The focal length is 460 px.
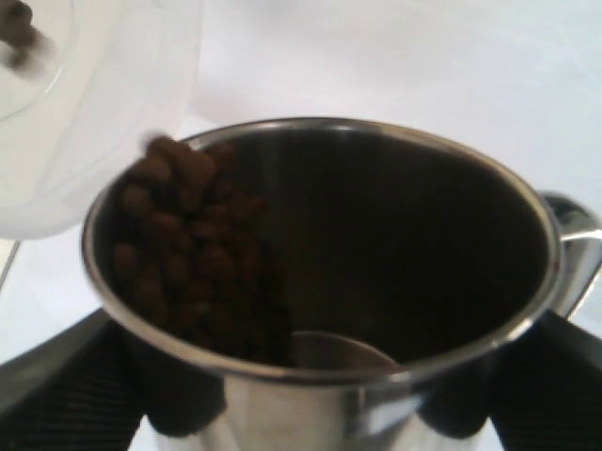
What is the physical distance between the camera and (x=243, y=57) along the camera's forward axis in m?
0.350

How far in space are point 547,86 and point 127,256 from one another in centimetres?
32.2

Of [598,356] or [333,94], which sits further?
[333,94]

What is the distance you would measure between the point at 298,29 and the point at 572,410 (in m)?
0.322

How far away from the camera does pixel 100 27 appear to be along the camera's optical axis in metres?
0.342

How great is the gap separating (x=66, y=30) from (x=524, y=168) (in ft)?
1.064

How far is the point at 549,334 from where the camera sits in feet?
0.274

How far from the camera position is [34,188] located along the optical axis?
345 mm

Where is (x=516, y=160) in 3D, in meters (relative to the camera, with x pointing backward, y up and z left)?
(-0.324, 0.032, -0.150)

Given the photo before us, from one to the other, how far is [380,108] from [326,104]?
39 millimetres

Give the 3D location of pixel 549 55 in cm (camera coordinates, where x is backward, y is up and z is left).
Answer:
(-32.8, 10.6, -17.5)

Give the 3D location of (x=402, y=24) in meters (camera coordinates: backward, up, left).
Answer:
(-0.342, 0.134, -0.075)

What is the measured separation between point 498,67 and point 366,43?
0.311ft

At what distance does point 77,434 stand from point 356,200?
84mm

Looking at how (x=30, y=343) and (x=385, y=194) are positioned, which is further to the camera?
(x=30, y=343)

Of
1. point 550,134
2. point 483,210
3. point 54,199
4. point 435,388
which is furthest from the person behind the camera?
point 54,199

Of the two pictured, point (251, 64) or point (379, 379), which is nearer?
point (379, 379)

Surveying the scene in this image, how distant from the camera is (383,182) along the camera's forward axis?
0.410ft

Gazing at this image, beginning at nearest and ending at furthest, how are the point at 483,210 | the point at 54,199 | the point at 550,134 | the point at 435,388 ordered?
1. the point at 435,388
2. the point at 483,210
3. the point at 550,134
4. the point at 54,199

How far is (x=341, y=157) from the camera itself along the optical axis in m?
0.125

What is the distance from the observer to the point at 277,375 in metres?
0.071

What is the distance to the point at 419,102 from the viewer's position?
0.335 meters

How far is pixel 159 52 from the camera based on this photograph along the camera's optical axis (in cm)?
35.2
